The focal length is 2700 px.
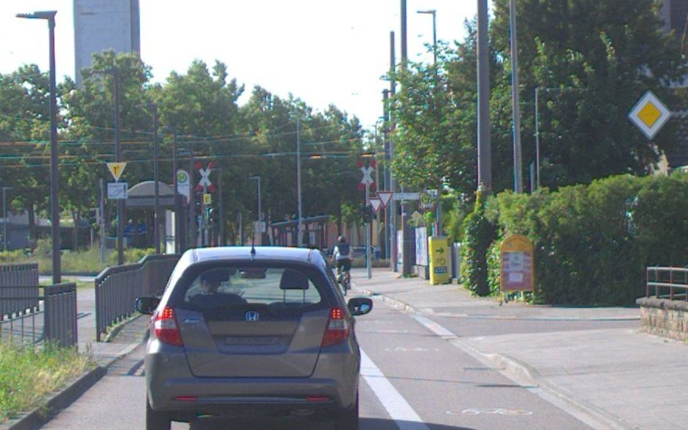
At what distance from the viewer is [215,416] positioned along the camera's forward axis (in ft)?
67.2

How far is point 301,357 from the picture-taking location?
19.9 m

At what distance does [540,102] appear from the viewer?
7180 centimetres

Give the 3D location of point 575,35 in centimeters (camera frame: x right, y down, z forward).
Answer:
(628, -485, 7371)

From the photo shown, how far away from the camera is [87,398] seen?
25.7 metres

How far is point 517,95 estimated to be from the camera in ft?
237

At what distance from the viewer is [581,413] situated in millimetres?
24529

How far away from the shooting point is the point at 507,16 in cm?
6465

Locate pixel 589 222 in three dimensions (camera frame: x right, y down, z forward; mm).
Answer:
(5086, 153, 55987)

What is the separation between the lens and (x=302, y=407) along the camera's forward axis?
20.1 metres

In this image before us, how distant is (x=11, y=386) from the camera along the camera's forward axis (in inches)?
889

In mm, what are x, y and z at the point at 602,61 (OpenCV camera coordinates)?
(6863, -4032, 72013)
